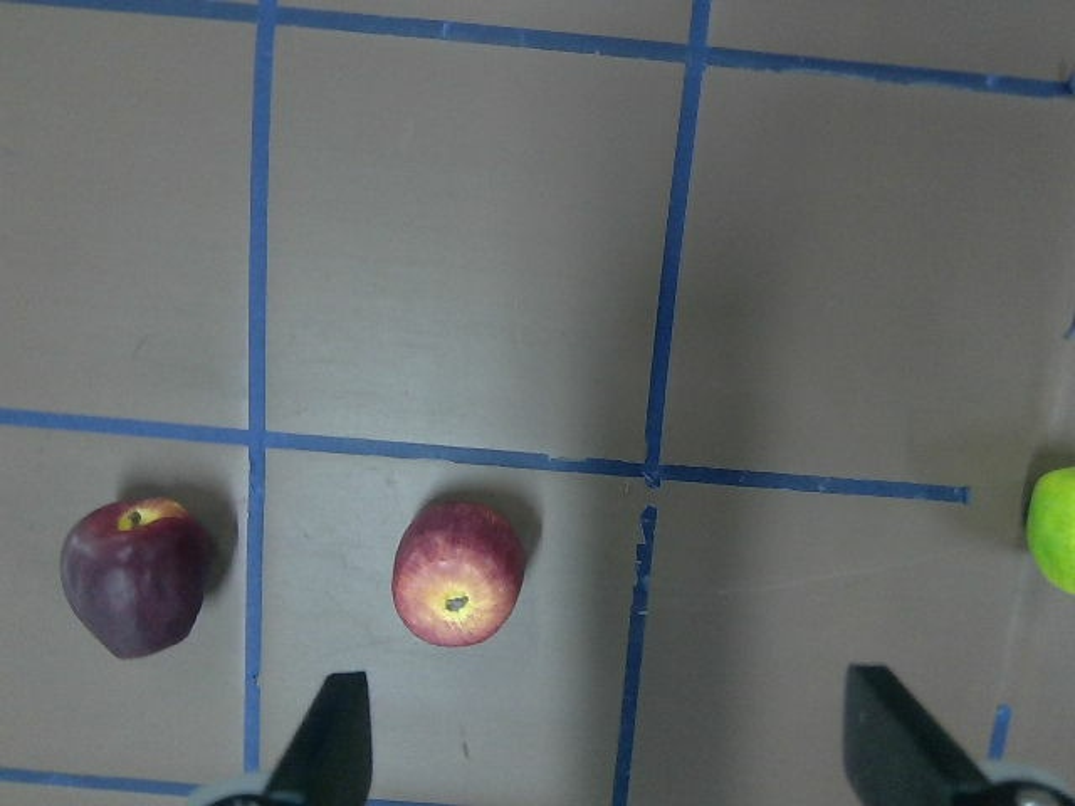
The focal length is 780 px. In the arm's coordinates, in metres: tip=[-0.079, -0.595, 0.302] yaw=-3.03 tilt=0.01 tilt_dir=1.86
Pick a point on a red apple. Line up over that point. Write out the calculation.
Red apple: pixel (461, 558)
Where the gripper would land: (565, 435)
Offset right in the image ~ -0.059 m
Offset up in the image ~ -0.056 m
Image right, in the arm's axes = (cos(yaw), sin(yaw)) = (cos(-3.03), sin(-3.03)) = (-0.994, -0.111)
Image up, in the arm's axes = (-sin(yaw), cos(yaw)) = (0.111, -0.994)
Move = offset right * image right + offset up * image up = -0.059 * (-0.994, -0.111) + (-0.056) * (0.111, -0.994) = (0.052, 0.062) m
New position = tip + move = (-0.079, -0.595) + (0.052, 0.062) = (-0.027, -0.533) m
Length of the move = sqrt(0.052**2 + 0.062**2) = 0.081 m
Lined up already (within 0.02 m)? 0.081 >= 0.02, so no
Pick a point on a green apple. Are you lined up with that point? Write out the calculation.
Green apple: pixel (1047, 546)
Where the gripper would land: (565, 435)
Offset right in the image ~ 0.267 m
Offset up in the image ~ -0.063 m
Image right, in the arm's axes = (cos(yaw), sin(yaw)) = (cos(-3.03), sin(-3.03)) = (-0.994, -0.111)
Image up, in the arm's axes = (-sin(yaw), cos(yaw)) = (0.111, -0.994)
Move = offset right * image right + offset up * image up = 0.267 * (-0.994, -0.111) + (-0.063) * (0.111, -0.994) = (-0.272, 0.033) m
New position = tip + move = (-0.079, -0.595) + (-0.272, 0.033) = (-0.351, -0.562) m
Length of the move = sqrt((-0.272)**2 + 0.033**2) = 0.274 m
Lined up (within 0.02 m)? 0.274 >= 0.02, so no
